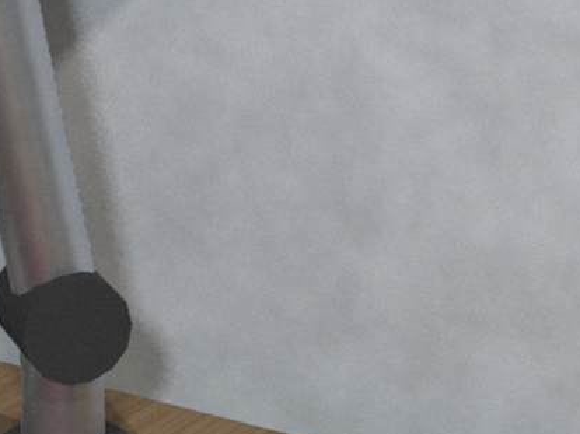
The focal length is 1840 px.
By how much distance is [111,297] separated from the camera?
101.1 cm

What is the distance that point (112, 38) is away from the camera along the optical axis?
1.233m

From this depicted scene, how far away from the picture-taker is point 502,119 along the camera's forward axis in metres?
1.098

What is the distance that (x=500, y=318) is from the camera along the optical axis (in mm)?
1132

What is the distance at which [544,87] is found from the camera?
42.48 inches

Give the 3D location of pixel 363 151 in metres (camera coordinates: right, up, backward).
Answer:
(0.046, 0.041, -1.154)

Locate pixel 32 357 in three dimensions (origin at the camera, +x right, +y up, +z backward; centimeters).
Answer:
(-13.9, -7.6, -100.2)

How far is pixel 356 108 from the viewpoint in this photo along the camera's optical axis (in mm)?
1148

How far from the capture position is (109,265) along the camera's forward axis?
128.2 cm

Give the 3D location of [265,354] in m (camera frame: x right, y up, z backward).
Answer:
(-0.016, -0.092, -1.231)

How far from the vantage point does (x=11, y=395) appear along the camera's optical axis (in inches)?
47.85

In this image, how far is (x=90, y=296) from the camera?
3.299ft
